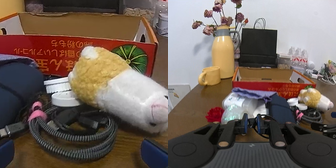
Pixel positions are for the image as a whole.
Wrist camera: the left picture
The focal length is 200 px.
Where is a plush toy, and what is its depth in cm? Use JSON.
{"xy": [121, 88], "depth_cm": 17.8}
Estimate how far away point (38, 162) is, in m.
0.174
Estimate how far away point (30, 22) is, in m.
0.500
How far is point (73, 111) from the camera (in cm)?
21.6
